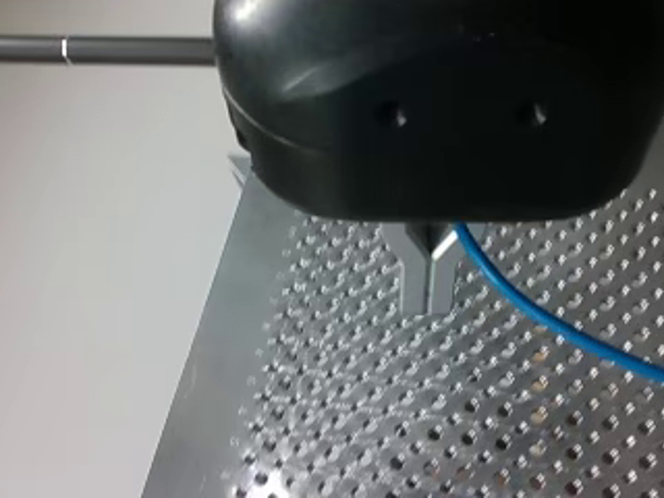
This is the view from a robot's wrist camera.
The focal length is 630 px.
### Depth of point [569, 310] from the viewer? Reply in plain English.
The distance from the camera to point [569, 310] is 39.7 centimeters.

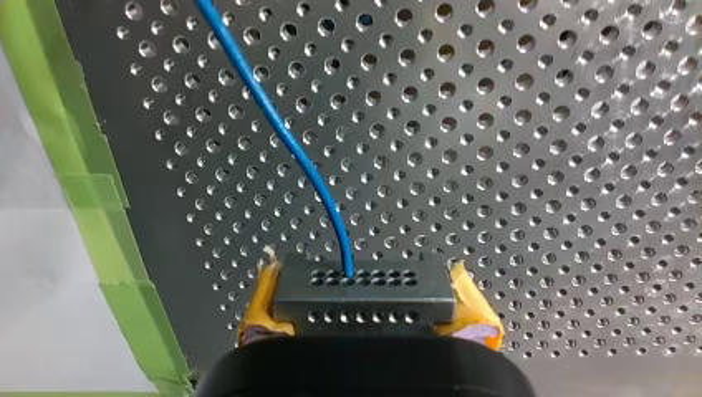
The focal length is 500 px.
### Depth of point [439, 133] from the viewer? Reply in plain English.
The distance from the camera to point [439, 133] is 28.5 centimeters.

